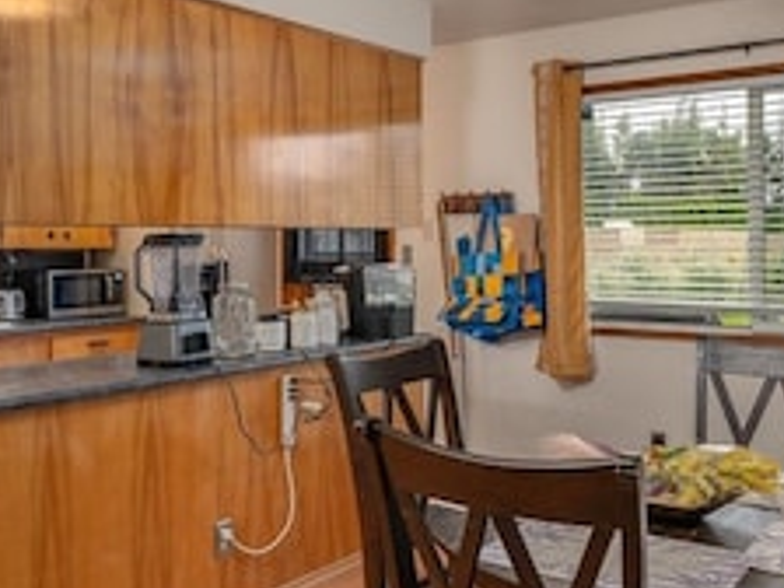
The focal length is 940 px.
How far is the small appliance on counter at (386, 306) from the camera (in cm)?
418.8
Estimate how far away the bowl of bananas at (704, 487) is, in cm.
205.7
